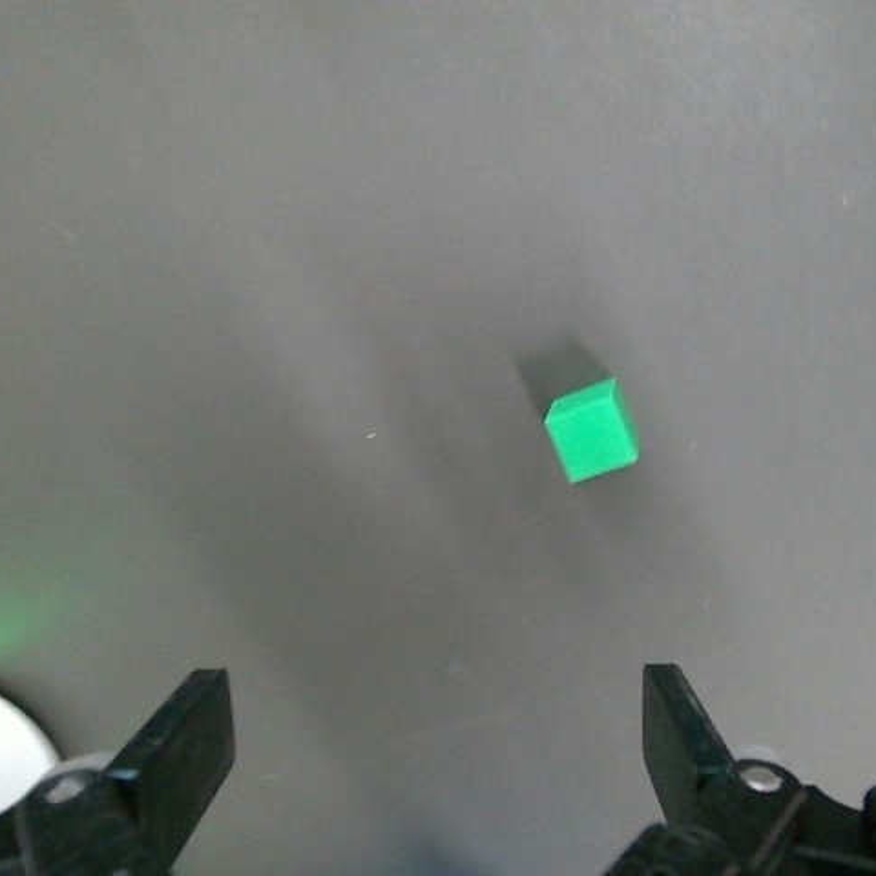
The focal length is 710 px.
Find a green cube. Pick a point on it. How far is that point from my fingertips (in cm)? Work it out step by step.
Where the fingertips would meet: at (439, 713), depth ≈ 16.4 cm
Green cube: at (590, 424), depth ≈ 35.0 cm
Ahead = object depth − fingertip depth = 35.0 − 16.4 = 18.6 cm
Right of the fingertips ≈ 6.3 cm
Down from the fingertips ≈ -7.3 cm
Total distance = √(ahead² + right² + down²) = √(18.6² + 6.3² + (-7.3)²) = 21.0 cm
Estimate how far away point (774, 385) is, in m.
0.353
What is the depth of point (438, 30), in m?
0.330
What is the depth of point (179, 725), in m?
0.126
